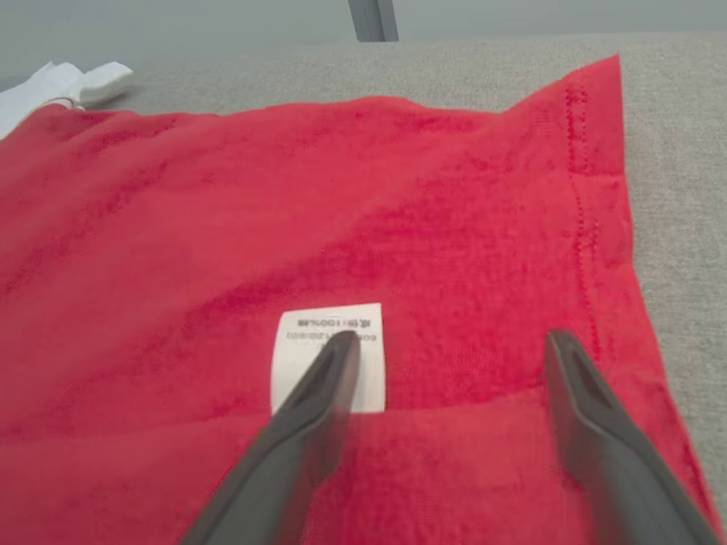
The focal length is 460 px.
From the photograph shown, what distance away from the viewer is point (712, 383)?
10.1 cm

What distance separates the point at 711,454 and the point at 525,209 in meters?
0.086

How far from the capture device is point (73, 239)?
0.185 meters

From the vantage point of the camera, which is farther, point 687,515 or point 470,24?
point 470,24

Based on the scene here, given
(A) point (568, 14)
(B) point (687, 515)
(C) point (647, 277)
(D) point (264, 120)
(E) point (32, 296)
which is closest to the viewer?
(B) point (687, 515)

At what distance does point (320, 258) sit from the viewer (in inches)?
5.68

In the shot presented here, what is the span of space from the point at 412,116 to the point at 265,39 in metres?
0.540

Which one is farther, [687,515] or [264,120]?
[264,120]

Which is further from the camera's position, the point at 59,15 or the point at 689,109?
the point at 59,15

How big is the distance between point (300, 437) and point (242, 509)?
0.049 feet

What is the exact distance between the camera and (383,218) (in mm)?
150

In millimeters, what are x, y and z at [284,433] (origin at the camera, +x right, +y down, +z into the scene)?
(-13, 27, 79)

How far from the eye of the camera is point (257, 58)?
30.6 cm

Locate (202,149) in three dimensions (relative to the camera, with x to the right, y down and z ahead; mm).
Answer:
(-63, -49, 200)

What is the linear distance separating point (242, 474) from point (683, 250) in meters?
0.139

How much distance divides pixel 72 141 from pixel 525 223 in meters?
0.204

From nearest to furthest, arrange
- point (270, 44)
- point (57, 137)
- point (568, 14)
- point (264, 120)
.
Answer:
point (264, 120), point (57, 137), point (568, 14), point (270, 44)

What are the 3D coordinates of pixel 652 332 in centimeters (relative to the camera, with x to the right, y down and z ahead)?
(7.7, 1.6, 11.1)

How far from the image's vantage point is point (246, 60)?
1.006ft

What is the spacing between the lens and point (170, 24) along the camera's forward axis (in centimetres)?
68.1

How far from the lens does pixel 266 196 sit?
0.600 ft

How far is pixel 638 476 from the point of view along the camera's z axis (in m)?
0.061

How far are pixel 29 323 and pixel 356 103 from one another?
5.59 inches
